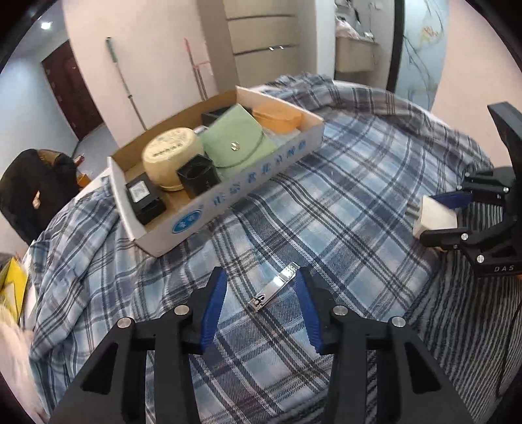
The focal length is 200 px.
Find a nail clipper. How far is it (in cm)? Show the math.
Location: (273, 287)
Edge pixels: (252, 308), (298, 264)
Size in the image = sqrt((298 - 252)^2 + (308 - 264)^2) = 64 px
Actual size: about 5.0 cm
Depth = focal length * actual size / size in the image = 200 * 5.0 / 64 = 15.6 cm
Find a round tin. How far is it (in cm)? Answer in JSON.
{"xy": [170, 156], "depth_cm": 17.9}
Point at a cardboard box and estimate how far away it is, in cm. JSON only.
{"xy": [228, 199], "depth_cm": 18.1}
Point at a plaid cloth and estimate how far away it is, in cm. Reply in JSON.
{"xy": [343, 195], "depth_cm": 19.1}
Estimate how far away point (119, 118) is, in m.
1.077
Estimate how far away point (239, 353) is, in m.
0.121
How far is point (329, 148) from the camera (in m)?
0.236
